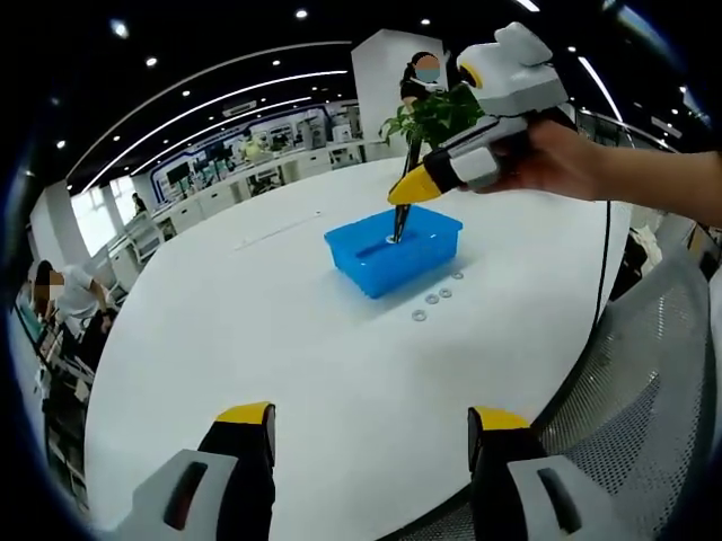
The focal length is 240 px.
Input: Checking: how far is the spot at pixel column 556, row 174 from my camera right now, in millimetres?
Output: 140mm.
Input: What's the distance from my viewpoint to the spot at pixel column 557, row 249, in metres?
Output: I'd estimate 0.327m.
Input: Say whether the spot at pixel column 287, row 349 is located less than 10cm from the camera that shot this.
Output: Nope
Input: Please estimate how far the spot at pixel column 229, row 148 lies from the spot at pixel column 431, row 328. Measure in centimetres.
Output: About 521.9cm apart.
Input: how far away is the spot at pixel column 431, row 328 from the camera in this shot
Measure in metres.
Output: Around 0.245m.
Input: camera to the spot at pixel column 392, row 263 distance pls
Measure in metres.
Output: Close to 0.273m.
